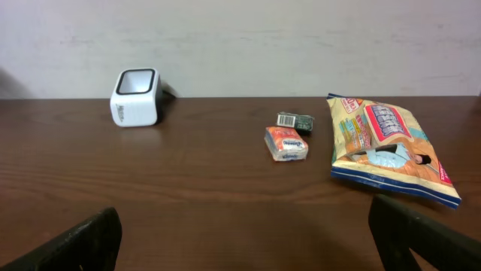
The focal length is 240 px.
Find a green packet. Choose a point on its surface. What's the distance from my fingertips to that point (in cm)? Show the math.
Where the fingertips would meet: pixel (237, 224), depth: about 9.5 cm
Green packet: pixel (297, 121), depth: about 44.4 cm
Ahead = object depth - fingertip depth = 44.4 - 9.5 = 34.9 cm
Right of the fingertips: about 10.9 cm
Down from the fingertips: about -5.8 cm
Distance = sqrt(ahead^2 + right^2 + down^2) = sqrt(34.9^2 + 10.9^2 + (-5.8)^2) = 37.0 cm
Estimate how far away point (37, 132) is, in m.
0.49
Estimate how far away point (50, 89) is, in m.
0.64
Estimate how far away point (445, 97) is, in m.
0.59
